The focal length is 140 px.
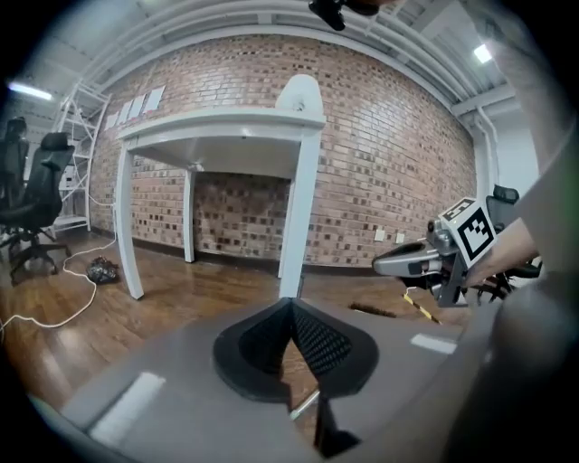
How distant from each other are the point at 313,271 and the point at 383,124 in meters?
1.417

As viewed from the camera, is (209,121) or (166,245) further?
(166,245)

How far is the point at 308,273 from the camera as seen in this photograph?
1.044 metres

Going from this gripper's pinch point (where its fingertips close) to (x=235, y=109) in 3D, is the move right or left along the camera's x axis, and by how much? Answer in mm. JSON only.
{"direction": "left", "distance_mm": 152}

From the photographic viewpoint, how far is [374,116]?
2.814 feet

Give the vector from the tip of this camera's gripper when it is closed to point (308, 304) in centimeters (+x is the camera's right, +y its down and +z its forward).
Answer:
(0.6, 0.3, -1.4)

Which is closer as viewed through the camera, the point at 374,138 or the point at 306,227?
the point at 306,227

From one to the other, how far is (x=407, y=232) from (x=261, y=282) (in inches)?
53.43

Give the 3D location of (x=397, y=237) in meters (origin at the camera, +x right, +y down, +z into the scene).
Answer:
(0.978, 0.062, 1.052)

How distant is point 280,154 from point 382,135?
1.075 meters

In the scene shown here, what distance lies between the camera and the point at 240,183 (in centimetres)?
89.5

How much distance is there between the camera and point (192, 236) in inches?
35.39

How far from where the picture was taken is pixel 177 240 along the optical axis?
0.932 meters

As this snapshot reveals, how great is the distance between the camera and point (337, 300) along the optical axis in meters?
0.742

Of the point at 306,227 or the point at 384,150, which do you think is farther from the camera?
the point at 384,150

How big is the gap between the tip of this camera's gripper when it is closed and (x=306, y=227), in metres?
0.266

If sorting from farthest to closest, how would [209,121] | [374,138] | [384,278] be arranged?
1. [384,278]
2. [374,138]
3. [209,121]

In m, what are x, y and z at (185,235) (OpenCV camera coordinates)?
(-0.768, 0.037, 0.859)

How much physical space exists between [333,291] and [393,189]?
38.34 inches

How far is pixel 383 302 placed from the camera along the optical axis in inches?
28.47

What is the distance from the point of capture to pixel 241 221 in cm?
94.4

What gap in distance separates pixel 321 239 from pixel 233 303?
0.719 meters

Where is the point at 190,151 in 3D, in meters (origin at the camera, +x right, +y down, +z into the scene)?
(-0.440, -0.352, 0.477)

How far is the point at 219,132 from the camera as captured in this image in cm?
31.7

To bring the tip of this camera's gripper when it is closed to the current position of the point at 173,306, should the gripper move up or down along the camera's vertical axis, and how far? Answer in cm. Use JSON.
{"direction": "down", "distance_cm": 30.3}

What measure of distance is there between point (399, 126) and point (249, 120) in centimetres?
144.3

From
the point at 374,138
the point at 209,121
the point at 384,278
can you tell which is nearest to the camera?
the point at 209,121
